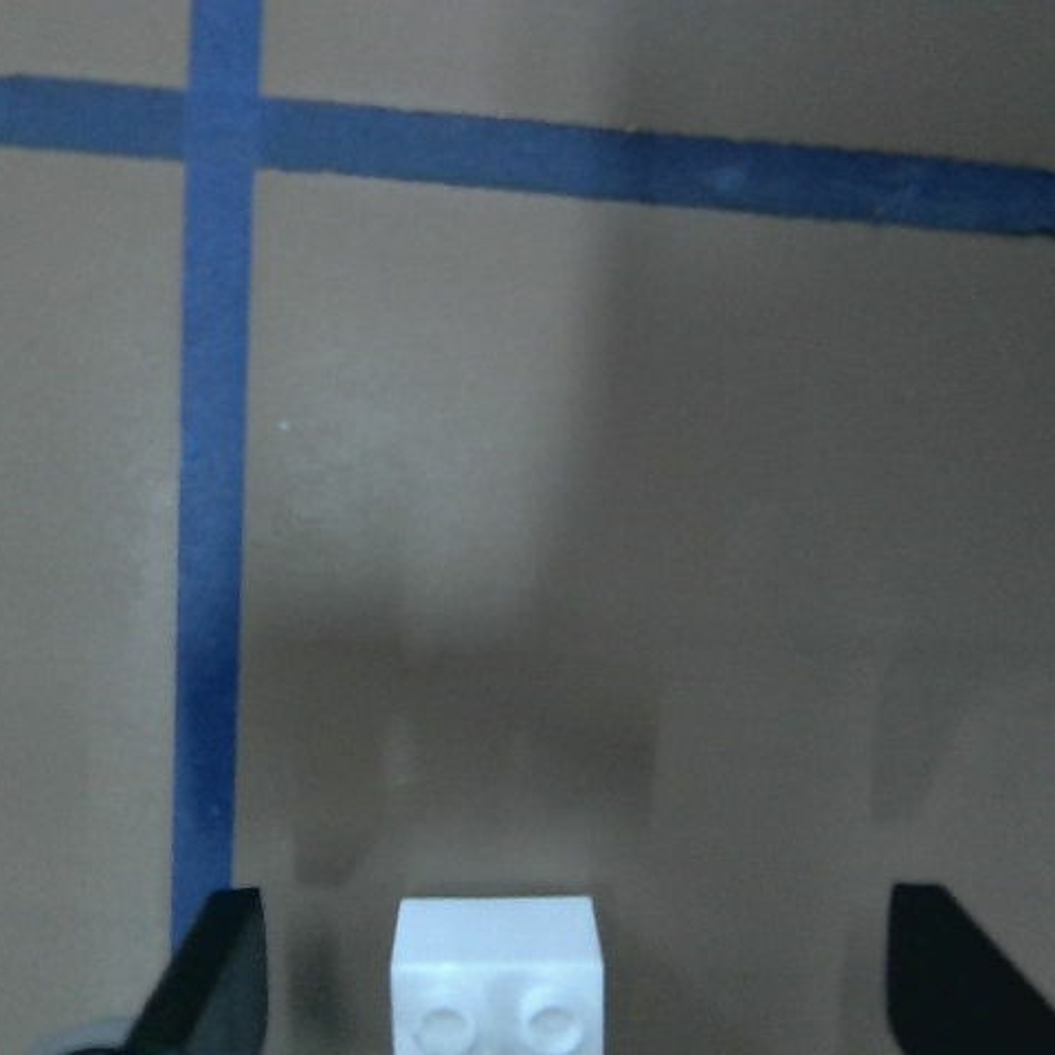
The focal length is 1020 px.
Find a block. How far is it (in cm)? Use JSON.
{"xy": [493, 976], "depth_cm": 15.5}
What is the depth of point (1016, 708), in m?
0.165
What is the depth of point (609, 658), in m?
0.165
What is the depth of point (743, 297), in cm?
15.4
